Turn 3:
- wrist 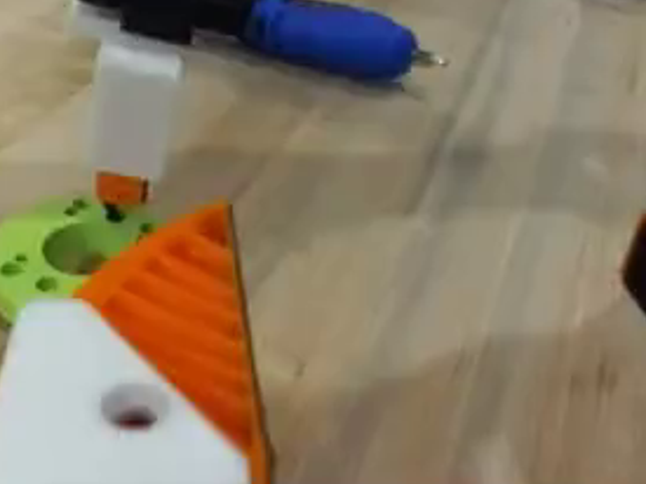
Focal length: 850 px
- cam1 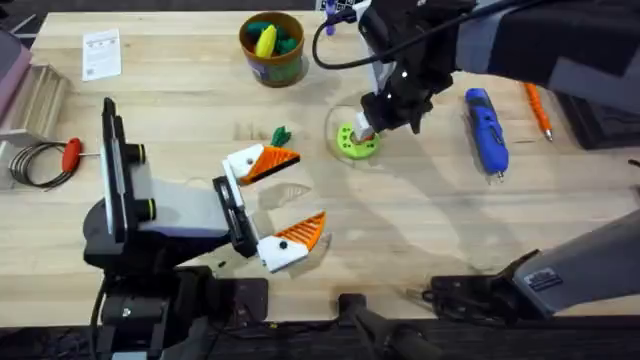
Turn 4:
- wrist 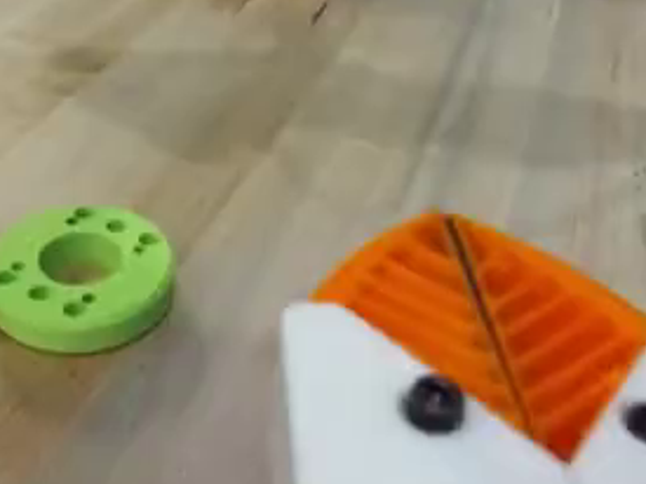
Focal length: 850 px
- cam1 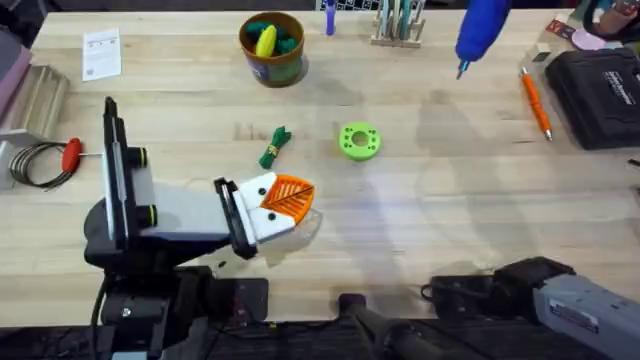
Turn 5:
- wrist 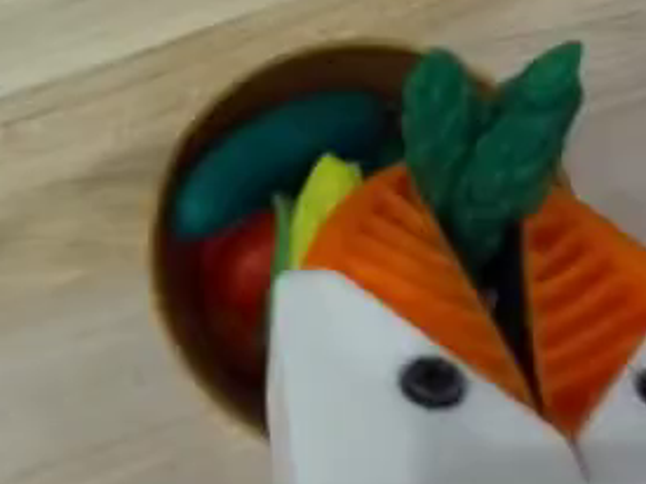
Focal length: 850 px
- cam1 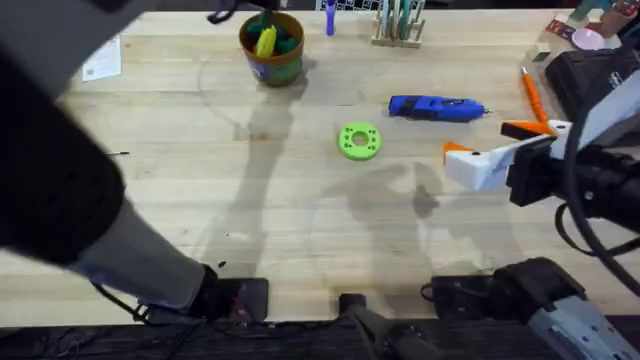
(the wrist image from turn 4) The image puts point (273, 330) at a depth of 15.6 inches.
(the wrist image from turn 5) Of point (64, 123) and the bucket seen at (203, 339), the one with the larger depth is point (64, 123).
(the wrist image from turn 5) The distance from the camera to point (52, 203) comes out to 15.7 inches.
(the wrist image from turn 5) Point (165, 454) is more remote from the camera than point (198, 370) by 3.2 inches.
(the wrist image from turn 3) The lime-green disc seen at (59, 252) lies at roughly 15.8 inches from the camera.
